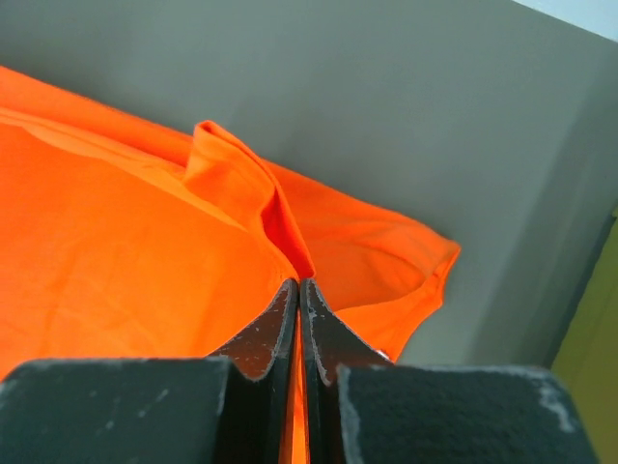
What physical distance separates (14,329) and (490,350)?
1.411 feet

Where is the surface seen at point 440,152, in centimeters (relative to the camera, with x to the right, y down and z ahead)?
(11.9, -7.5, 34.1)

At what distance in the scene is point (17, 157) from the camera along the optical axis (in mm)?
368

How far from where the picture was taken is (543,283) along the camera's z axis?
0.322 metres

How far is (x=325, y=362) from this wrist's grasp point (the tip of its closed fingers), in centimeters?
7.6

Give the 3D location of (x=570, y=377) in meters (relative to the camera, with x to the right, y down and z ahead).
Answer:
(0.197, 0.107, 0.281)

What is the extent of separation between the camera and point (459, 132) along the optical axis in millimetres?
341

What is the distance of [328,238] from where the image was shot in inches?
13.11

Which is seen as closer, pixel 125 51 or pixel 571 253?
pixel 571 253

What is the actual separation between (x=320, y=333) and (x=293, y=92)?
12.28 inches

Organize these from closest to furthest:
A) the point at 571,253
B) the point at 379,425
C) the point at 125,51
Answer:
the point at 379,425 → the point at 571,253 → the point at 125,51

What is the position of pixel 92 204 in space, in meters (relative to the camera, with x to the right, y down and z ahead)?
(-0.204, -0.029, 0.353)

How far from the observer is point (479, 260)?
0.328m

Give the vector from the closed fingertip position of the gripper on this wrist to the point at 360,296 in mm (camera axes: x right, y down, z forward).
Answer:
(48, 32, 173)

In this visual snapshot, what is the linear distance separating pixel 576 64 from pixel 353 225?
9.87 inches

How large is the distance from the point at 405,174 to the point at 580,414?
8.62 inches

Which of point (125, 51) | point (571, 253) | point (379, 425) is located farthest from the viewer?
point (125, 51)

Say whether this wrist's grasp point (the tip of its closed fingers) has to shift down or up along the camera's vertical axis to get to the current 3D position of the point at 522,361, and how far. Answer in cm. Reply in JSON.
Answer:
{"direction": "down", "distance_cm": 8.6}

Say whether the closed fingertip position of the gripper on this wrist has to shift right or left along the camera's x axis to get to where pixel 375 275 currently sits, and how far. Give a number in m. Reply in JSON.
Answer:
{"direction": "right", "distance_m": 0.061}

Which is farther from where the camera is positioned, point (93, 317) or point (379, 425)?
point (93, 317)

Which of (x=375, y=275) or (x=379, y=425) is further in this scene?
(x=375, y=275)

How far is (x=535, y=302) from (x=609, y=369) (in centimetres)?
8.0

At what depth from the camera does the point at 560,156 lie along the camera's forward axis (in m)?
0.331

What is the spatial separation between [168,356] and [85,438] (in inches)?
13.27

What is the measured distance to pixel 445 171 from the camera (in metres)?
0.339

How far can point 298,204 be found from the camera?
0.339m

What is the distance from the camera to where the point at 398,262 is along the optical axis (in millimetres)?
326
